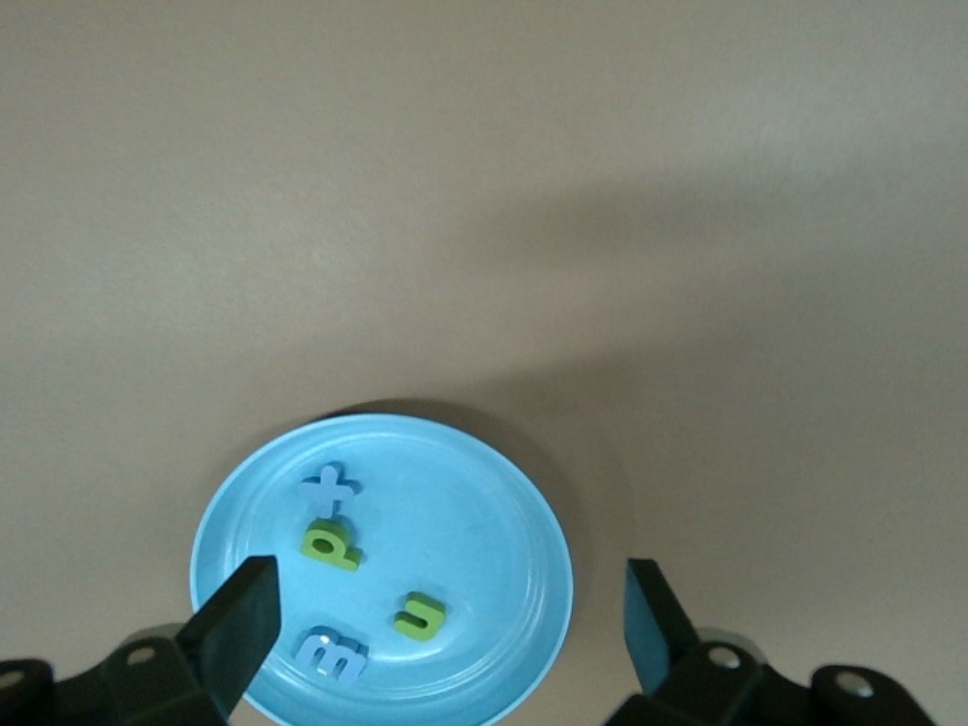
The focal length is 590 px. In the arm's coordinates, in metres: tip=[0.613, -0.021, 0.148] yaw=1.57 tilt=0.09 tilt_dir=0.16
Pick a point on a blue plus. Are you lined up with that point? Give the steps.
Blue plus: at (330, 487)
Where the gripper would land: (464, 445)
Offset right in the picture: about -0.070 m
Offset up in the picture: about -0.024 m
Picture right, in the arm's axes = (cos(yaw), sin(yaw)) = (cos(1.57), sin(1.57)) = (0.001, 1.000)
Picture up, in the arm's axes = (-sin(yaw), cos(yaw)) = (-1.000, 0.001)
Move = offset right * picture right + offset up * picture up = -0.070 * (0.001, 1.000) + (-0.024) * (-1.000, 0.001) = (0.024, -0.070) m
Target = tip + move = (0.613, -0.021) + (0.024, -0.070) = (0.637, -0.091) m
Distance to move = sqrt(0.024^2 + (-0.070)^2) = 0.074 m
Lined up (within 0.02 m)? 0.074 >= 0.02, so no
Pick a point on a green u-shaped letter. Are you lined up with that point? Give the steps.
Green u-shaped letter: at (419, 614)
Where the gripper would land: (464, 445)
Offset right in the picture: about -0.027 m
Offset up in the picture: about -0.099 m
Picture right, in the arm's axes = (cos(yaw), sin(yaw)) = (cos(1.57), sin(1.57)) = (0.001, 1.000)
Picture up, in the arm's axes = (-sin(yaw), cos(yaw)) = (-1.000, 0.001)
Move = offset right * picture right + offset up * picture up = -0.027 * (0.001, 1.000) + (-0.099) * (-1.000, 0.001) = (0.099, -0.027) m
Target = tip + move = (0.613, -0.021) + (0.099, -0.027) = (0.712, -0.048) m
Distance to move = sqrt(0.099^2 + (-0.027)^2) = 0.103 m
Lined up (within 0.02 m)? 0.103 >= 0.02, so no
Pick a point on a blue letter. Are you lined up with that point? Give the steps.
Blue letter: at (333, 655)
Where the gripper would land: (464, 445)
Offset right in the picture: about -0.077 m
Offset up in the picture: about -0.125 m
Picture right, in the arm's axes = (cos(yaw), sin(yaw)) = (cos(1.57), sin(1.57)) = (0.001, 1.000)
Picture up, in the arm's axes = (-sin(yaw), cos(yaw)) = (-1.000, 0.001)
Move = offset right * picture right + offset up * picture up = -0.077 * (0.001, 1.000) + (-0.125) * (-1.000, 0.001) = (0.125, -0.077) m
Target = tip + move = (0.613, -0.021) + (0.125, -0.077) = (0.738, -0.098) m
Distance to move = sqrt(0.125^2 + (-0.077)^2) = 0.147 m
Lined up (within 0.02 m)? 0.147 >= 0.02, so no
